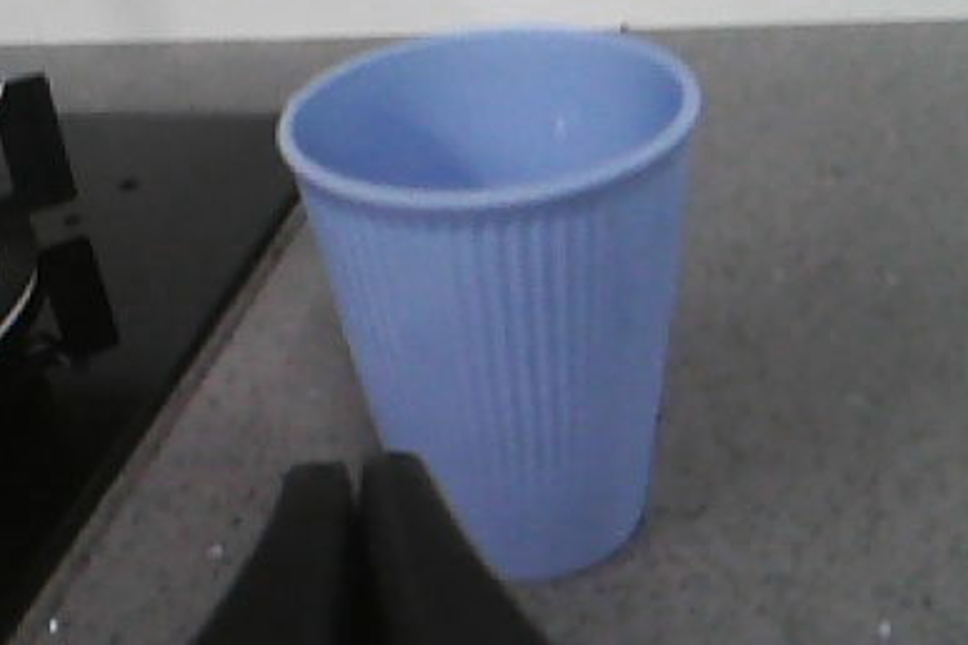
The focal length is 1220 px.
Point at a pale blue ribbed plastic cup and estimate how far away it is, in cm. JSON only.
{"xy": [536, 276], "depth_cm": 21.4}
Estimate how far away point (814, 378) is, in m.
0.32
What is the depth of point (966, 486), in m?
0.28
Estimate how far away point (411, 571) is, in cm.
9.0
